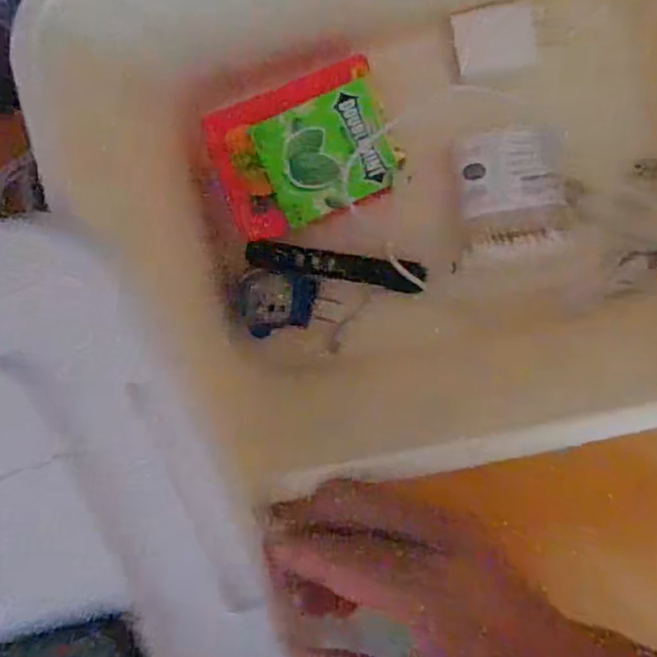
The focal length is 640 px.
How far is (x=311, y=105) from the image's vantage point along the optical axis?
35.2 centimetres

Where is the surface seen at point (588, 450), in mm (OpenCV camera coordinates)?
(235, 104, 598)

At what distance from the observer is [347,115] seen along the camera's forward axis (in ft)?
1.142

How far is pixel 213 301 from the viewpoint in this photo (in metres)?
0.369

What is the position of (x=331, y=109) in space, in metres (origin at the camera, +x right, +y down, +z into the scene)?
(0.002, -0.126, 0.349)

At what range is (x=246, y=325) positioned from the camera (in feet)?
1.266

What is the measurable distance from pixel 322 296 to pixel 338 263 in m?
0.024

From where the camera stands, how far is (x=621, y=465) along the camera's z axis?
0.582 m

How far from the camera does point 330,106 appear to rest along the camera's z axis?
13.74 inches

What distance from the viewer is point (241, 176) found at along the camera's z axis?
35.6 centimetres

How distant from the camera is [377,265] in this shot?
40.0 cm

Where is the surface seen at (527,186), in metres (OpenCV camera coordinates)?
(0.113, -0.084, 0.358)

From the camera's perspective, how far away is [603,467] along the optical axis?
1.938 feet
